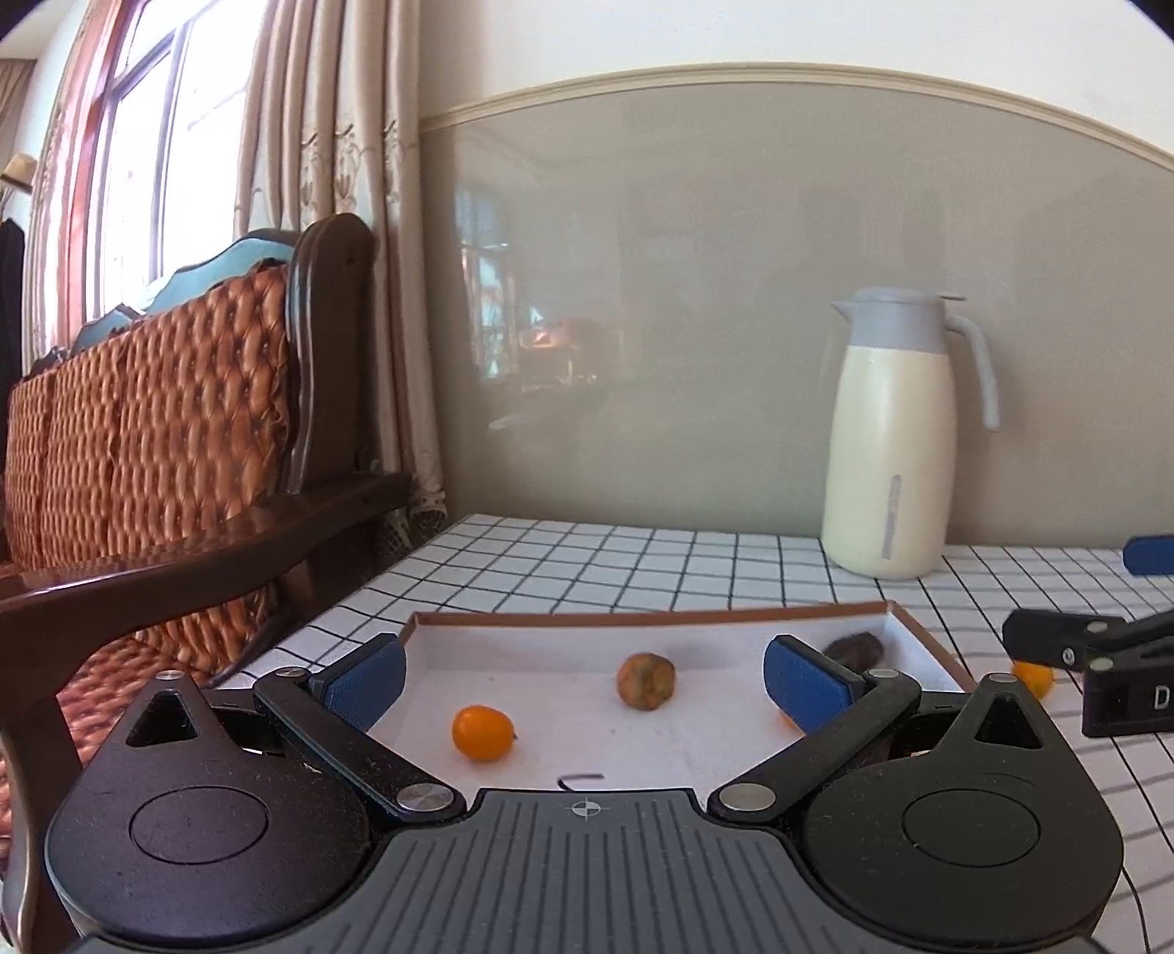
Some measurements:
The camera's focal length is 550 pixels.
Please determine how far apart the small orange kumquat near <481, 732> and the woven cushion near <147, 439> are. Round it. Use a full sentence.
In the real scene, the small orange kumquat near <481, 732> and the woven cushion near <147, 439> are separated by 0.76 m, point to point.
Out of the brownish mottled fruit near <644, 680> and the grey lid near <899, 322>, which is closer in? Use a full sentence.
Between the brownish mottled fruit near <644, 680> and the grey lid near <899, 322>, the one that comes first in depth is the brownish mottled fruit.
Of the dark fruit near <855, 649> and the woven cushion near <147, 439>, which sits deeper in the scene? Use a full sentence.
Of the dark fruit near <855, 649> and the woven cushion near <147, 439>, the one farther from the camera is the woven cushion.
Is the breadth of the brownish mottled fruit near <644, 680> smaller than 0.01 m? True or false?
false
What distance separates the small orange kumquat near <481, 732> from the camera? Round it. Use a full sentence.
Looking through the camera, the small orange kumquat near <481, 732> is about 0.27 m away.
